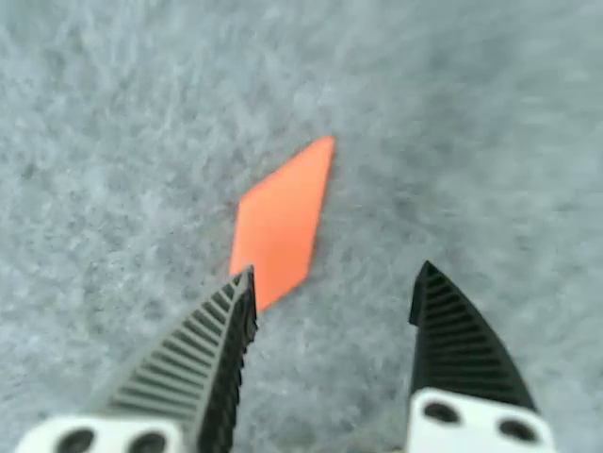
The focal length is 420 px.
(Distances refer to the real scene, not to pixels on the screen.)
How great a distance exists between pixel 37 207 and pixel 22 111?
2.8 cm

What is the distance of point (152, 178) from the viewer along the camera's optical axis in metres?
0.135

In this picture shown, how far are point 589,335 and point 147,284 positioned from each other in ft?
0.620

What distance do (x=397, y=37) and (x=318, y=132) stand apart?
0.130 ft

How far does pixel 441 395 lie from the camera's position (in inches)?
2.99

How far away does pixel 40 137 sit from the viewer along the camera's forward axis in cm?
12.6

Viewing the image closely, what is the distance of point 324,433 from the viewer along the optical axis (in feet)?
0.575

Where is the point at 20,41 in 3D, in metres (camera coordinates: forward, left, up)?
(0.119, 0.078, 0.052)

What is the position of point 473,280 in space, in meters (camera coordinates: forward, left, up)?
(0.169, -0.069, -0.021)

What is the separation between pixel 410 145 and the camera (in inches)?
5.88

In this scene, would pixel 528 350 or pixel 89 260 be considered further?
pixel 528 350

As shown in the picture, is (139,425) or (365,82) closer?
(139,425)

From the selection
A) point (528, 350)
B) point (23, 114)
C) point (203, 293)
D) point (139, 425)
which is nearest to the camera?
point (139, 425)

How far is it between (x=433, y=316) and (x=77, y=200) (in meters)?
0.110

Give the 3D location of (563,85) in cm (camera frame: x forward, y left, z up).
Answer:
(15.5, -9.6, 5.2)

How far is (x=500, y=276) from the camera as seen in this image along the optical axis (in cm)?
17.1

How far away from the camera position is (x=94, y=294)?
0.141 metres

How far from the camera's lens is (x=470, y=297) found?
171 mm

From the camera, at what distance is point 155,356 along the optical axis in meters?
0.090

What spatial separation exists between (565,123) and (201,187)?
13.5cm

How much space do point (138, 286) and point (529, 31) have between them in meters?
0.160

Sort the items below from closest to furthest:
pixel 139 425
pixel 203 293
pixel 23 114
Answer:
pixel 139 425 < pixel 23 114 < pixel 203 293

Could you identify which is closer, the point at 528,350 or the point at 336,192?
the point at 336,192
